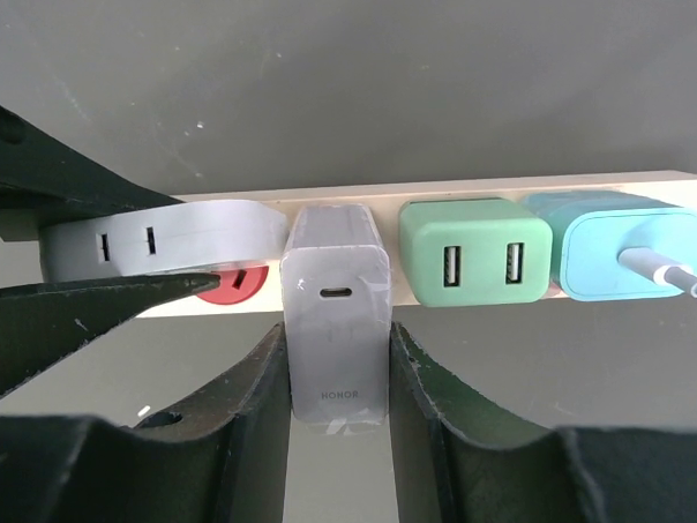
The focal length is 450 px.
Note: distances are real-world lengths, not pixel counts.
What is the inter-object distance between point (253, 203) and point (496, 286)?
7.3cm

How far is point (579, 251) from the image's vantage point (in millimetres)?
132

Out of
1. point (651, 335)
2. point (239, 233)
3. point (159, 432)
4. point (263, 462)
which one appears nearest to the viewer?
point (159, 432)

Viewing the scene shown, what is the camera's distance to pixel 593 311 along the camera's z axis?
211 millimetres

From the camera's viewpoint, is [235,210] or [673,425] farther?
[673,425]

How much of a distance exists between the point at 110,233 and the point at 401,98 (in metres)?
0.129

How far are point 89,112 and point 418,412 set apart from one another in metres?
0.193

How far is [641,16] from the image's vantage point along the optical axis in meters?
0.184

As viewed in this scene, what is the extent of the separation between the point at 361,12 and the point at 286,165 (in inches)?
2.75

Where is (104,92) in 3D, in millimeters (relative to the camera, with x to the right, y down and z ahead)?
(-105, -72, 194)

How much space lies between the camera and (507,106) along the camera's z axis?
192 mm

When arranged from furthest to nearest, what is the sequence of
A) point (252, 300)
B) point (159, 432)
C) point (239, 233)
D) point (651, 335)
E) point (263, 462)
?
point (651, 335) > point (252, 300) > point (239, 233) > point (263, 462) > point (159, 432)

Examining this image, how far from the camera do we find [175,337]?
218 mm

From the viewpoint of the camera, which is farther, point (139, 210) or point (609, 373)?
point (609, 373)

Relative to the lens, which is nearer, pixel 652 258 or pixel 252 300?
pixel 652 258

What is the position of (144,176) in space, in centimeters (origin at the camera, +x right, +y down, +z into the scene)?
(-9.1, -3.8, 20.2)

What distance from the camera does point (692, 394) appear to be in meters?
0.219

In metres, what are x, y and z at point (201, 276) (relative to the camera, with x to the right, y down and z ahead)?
(-0.048, 0.005, 0.147)

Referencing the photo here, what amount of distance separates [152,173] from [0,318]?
0.131 m

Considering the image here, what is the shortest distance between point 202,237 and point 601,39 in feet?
0.591

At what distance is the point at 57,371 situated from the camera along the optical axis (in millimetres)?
223

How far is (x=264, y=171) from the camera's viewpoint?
0.200m

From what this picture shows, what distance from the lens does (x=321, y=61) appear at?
0.190 meters
